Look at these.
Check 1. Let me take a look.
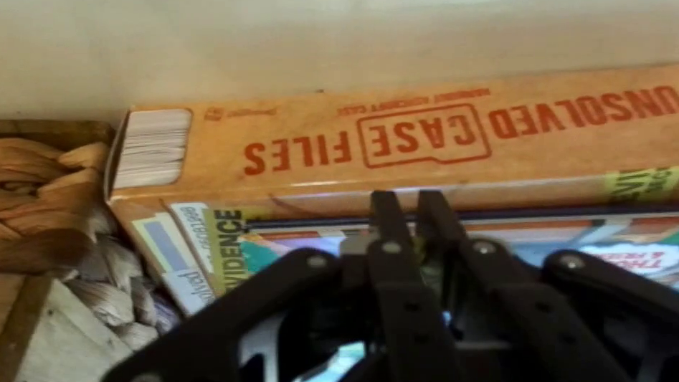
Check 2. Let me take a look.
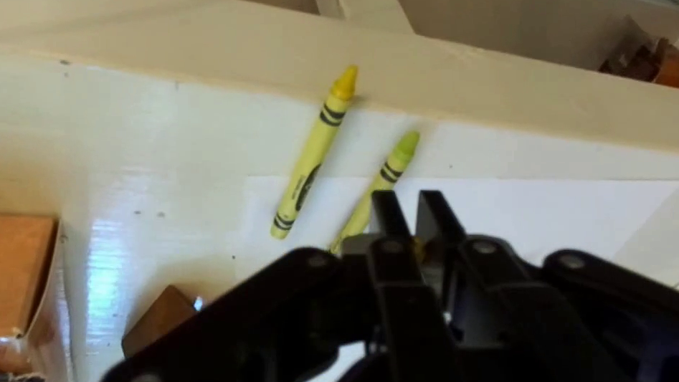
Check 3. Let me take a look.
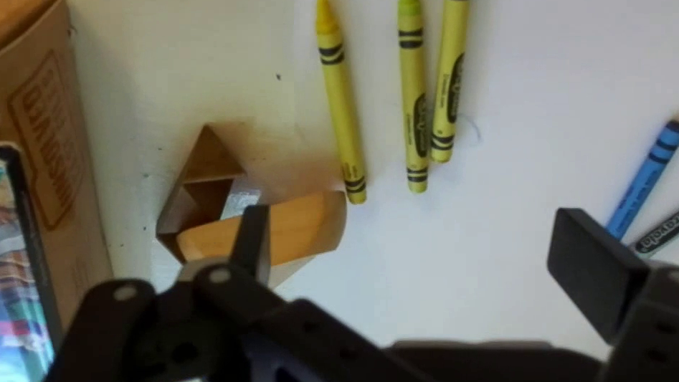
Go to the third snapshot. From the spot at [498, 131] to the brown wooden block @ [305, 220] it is 3.4 in.
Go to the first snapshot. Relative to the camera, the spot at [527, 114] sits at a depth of 8.3 in.
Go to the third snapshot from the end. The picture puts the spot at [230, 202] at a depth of 7.9 in.
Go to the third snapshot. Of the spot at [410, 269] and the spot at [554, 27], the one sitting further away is the spot at [410, 269].
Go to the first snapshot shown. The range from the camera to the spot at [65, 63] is 8.1 in.
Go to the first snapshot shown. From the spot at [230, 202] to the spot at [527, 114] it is 4.8 in.
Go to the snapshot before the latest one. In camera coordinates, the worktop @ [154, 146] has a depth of 7.5 in.
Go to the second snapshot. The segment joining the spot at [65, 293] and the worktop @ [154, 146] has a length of 4.1 in.
